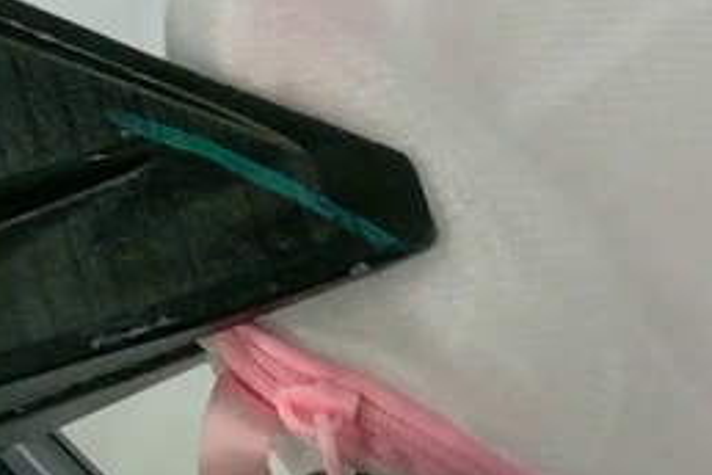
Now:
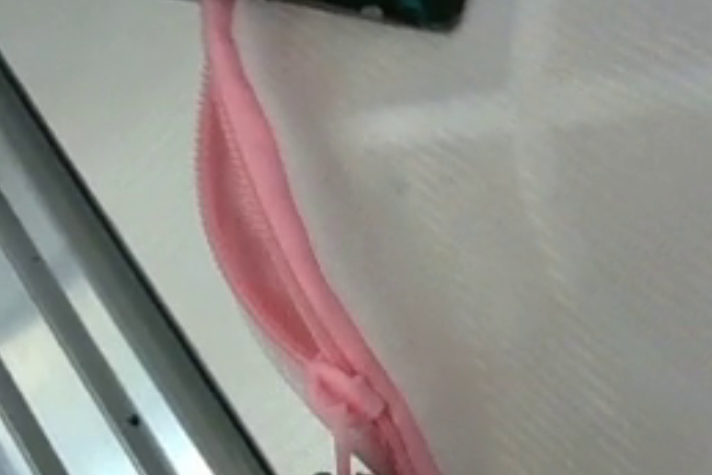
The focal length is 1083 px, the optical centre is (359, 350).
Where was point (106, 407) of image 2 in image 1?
out of view
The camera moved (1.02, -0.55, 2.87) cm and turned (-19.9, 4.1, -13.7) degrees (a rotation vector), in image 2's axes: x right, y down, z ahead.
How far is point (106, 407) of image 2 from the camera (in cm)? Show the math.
In image 1: out of view, so can't triangulate
Depth by eye ~ 29.4 cm
